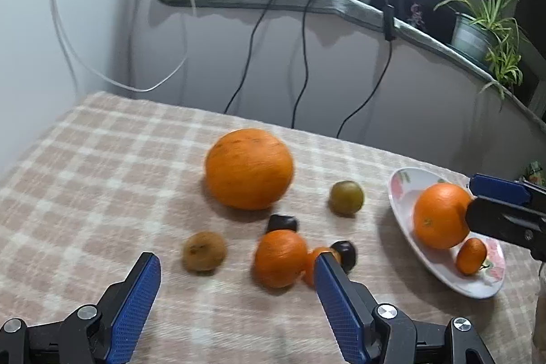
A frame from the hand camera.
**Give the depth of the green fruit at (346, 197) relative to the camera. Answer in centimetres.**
around 23.8 centimetres

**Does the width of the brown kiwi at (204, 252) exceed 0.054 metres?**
nope

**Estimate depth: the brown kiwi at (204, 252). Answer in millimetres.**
around 172 millimetres

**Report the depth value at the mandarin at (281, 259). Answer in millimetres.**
around 167 millimetres

